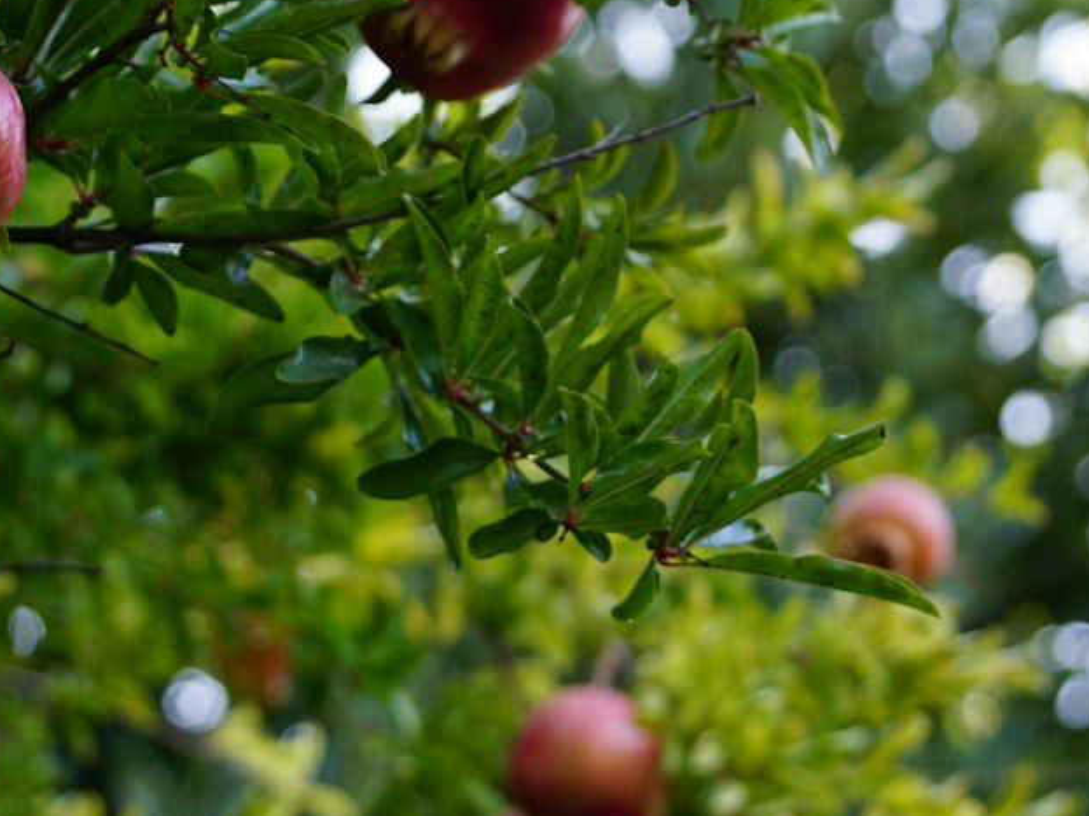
The real width of the green leaf at (425, 469) is roughly 0.017 m.
In the real world, the longest dimension of the green leaf at (425, 469) is about 0.052 m.
